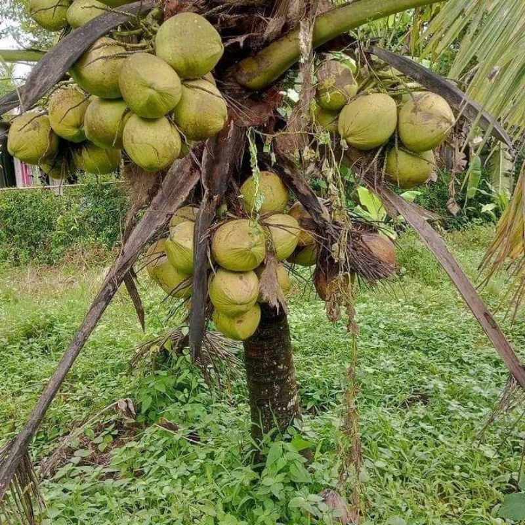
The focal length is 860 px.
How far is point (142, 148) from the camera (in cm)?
270.1
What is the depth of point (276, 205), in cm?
323.2
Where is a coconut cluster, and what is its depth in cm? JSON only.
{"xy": [384, 121], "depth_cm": 302.8}
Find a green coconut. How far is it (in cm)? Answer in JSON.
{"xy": [189, 44], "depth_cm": 267.3}
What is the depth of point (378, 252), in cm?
340.4
